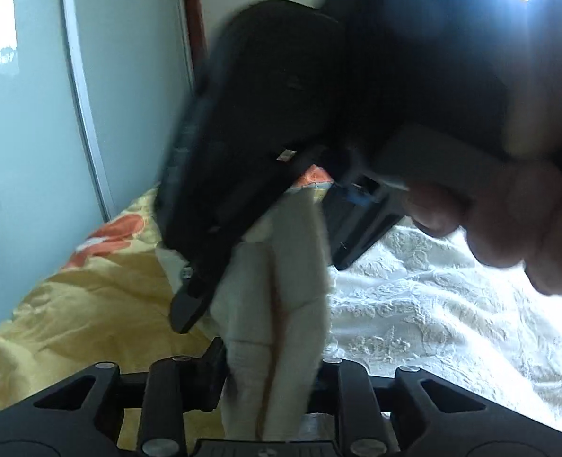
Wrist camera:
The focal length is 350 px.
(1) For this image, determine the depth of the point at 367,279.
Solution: The distance between the lens and the point at 367,279 is 20.5 centimeters.
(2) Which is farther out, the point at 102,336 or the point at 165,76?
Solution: Between the point at 102,336 and the point at 165,76, the object deeper in the scene is the point at 165,76.
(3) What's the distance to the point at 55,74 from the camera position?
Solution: The point at 55,74 lies at roughly 59.0 centimeters from the camera.
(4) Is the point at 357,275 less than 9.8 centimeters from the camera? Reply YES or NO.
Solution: NO
